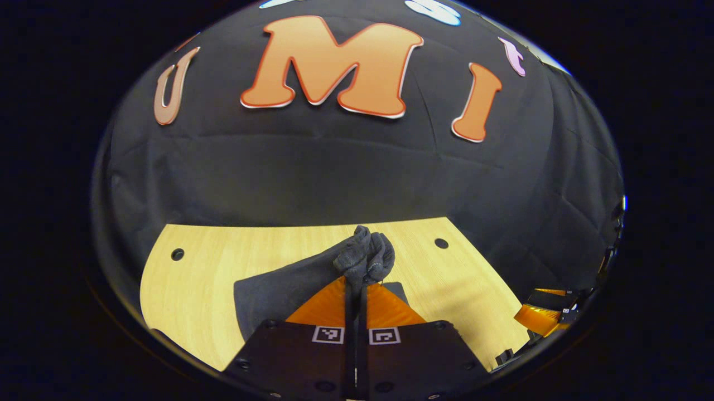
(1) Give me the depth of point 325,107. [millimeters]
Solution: Estimated at 291 mm.
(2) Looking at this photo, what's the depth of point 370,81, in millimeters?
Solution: Depth: 259 mm.
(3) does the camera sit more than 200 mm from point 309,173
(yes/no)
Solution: yes
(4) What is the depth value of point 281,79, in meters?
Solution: 0.232 m.
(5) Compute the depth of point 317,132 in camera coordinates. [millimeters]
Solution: 325 mm, roughly.
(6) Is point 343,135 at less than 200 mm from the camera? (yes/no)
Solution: no
